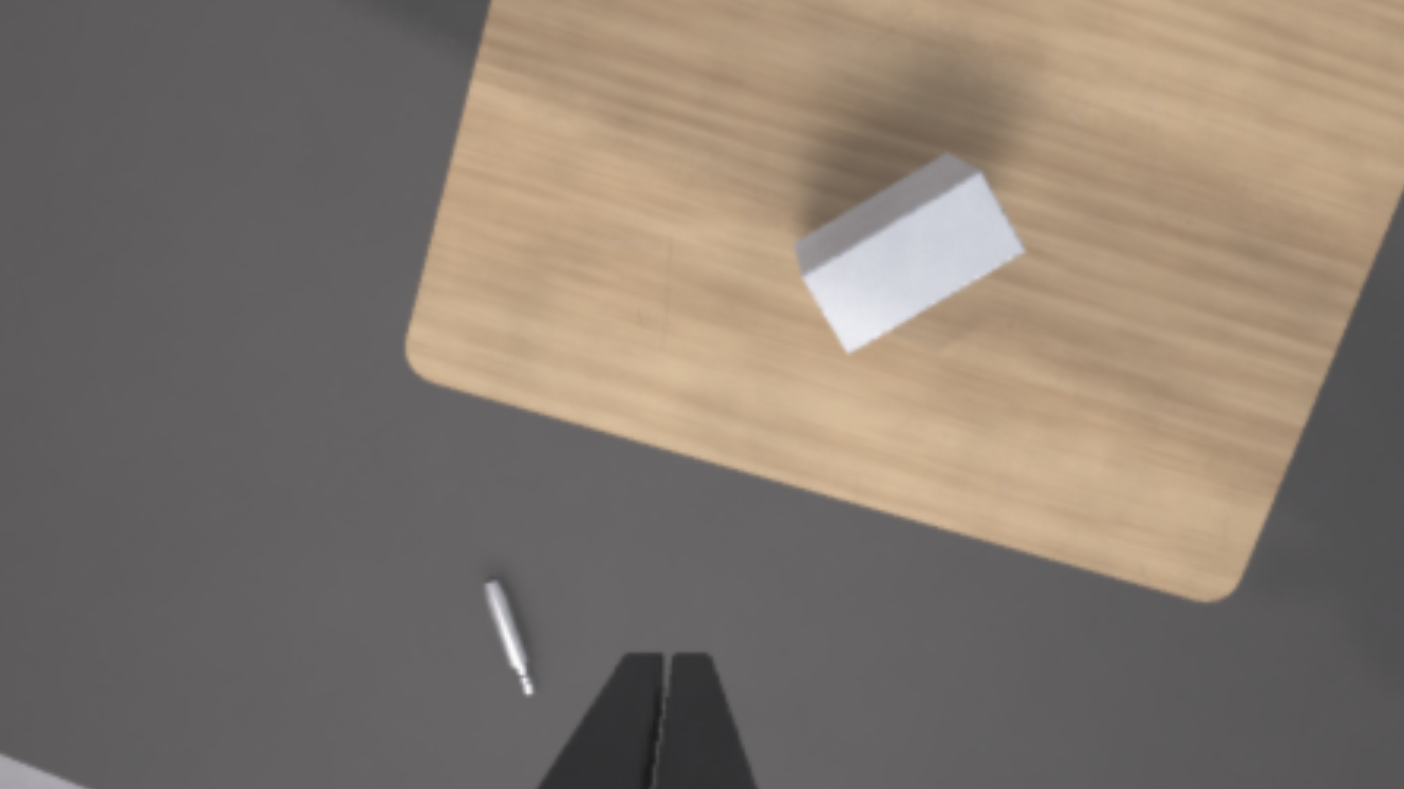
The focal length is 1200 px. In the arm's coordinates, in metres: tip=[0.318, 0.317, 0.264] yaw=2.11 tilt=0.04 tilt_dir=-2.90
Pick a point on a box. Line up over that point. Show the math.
Box: at (904, 248)
Going straight down, the gripper lands at: (722, 244)
Error right in the image ≈ 0.058 m
Error up in the image ≈ 0.010 m
Image right, in the arm's axes = (cos(yaw), sin(yaw)) = (cos(2.11), sin(2.11)) = (-0.513, 0.858)
Image up, in the arm's axes = (-sin(yaw), cos(yaw)) = (-0.858, -0.513)
Move = error right × image right + error up × image up = 0.058 × (-0.513, 0.858) + 0.010 × (-0.858, -0.513) = (-0.038, 0.045) m
Target = tip + move = (0.318, 0.317) + (-0.038, 0.045) = (0.280, 0.362) m
Length of the move = √((-0.038)² + 0.045²) = 0.059 m
Lined up before moving (within 0.02 m)? 0.059 ≥ 0.02, so no
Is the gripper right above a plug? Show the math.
Plug: at (508, 628)
Going straight down, the gripper lands at: (722, 244)
Error right in the image ≈ -0.082 m
Error up in the image ≈ -0.150 m
Image right, in the arm's axes = (cos(yaw), sin(yaw)) = (cos(2.11), sin(2.11)) = (-0.513, 0.858)
Image up, in the arm's axes = (-sin(yaw), cos(yaw)) = (-0.858, -0.513)
Move = error right × image right + error up × image up = -0.082 × (-0.513, 0.858) + (-0.150) × (-0.858, -0.513) = (0.171, 0.007) m
Target = tip + move = (0.318, 0.317) + (0.171, 0.007) = (0.489, 0.324) m
Length of the move = √(0.171² + 0.007²) = 0.171 m
Lined up (within 0.02 m)? 0.171 ≥ 0.02, so no
